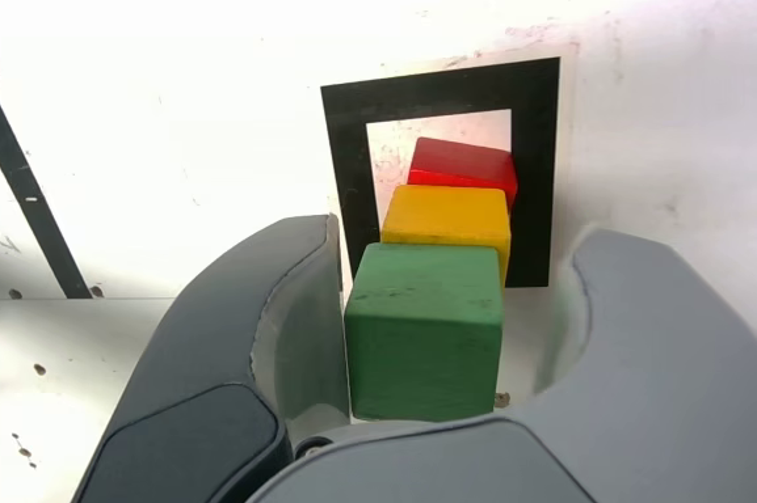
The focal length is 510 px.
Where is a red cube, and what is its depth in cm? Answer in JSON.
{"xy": [444, 163], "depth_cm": 20.1}
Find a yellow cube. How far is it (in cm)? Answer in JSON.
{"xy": [425, 215], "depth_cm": 17.0}
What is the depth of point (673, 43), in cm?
18.8
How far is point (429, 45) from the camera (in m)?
0.206
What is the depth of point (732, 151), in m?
0.202
